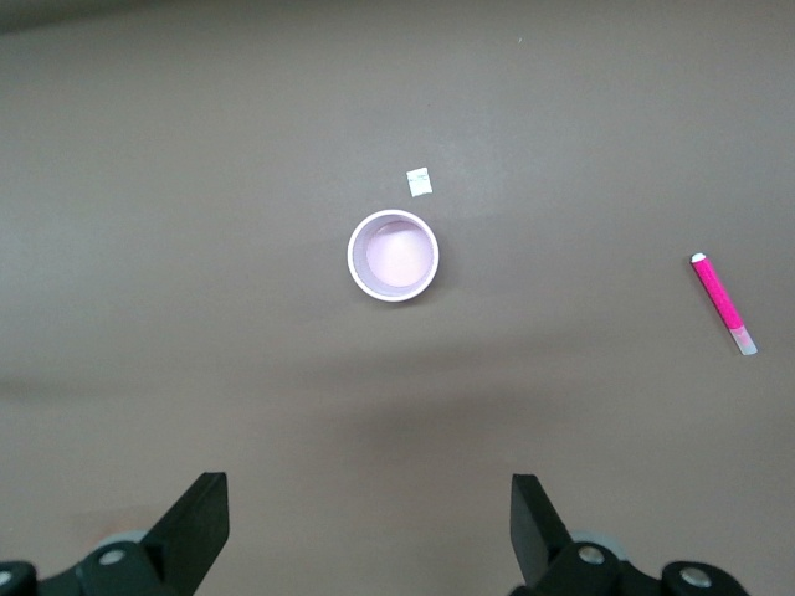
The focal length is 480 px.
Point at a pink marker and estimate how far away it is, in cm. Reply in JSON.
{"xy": [722, 303], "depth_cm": 54.4}
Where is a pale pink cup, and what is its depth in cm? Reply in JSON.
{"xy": [391, 257], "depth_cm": 56.3}
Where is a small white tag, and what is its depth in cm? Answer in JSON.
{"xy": [420, 184], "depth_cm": 55.9}
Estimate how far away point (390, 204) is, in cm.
56.4
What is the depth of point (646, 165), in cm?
53.9
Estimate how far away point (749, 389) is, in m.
0.56
